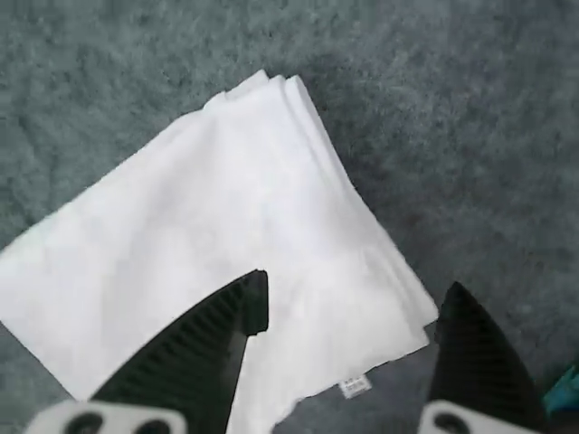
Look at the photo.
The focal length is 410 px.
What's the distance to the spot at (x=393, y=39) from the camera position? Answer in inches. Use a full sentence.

The estimated depth of the spot at (x=393, y=39) from the camera is 7.3in.

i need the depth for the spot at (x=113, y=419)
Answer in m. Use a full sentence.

The estimated depth of the spot at (x=113, y=419) from the camera is 0.071m.

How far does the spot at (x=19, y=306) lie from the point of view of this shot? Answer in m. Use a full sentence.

Relative to the camera, the spot at (x=19, y=306) sits at a depth of 0.200m.

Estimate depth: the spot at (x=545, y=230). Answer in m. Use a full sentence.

The distance from the camera to the spot at (x=545, y=230) is 0.209m.

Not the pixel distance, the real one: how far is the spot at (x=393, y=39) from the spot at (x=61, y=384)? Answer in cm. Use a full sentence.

The estimated distance from the spot at (x=61, y=384) to the spot at (x=393, y=39) is 23.6cm.

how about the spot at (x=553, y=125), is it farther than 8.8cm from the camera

yes

